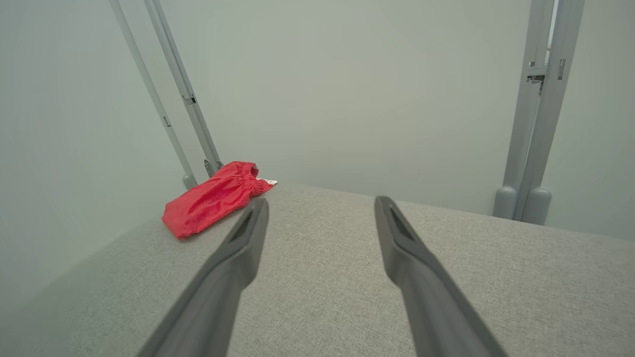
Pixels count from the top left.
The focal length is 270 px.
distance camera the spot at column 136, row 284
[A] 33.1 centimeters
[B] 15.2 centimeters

[A]

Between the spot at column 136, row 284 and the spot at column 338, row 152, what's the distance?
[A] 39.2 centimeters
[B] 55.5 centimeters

[B]

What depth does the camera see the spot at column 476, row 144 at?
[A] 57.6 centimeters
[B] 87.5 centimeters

[A]

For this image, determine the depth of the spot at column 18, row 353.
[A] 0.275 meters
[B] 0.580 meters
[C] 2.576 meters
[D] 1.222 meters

[A]

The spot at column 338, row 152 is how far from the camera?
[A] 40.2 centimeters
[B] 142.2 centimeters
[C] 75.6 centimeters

[C]

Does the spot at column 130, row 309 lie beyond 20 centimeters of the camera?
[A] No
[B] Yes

[B]

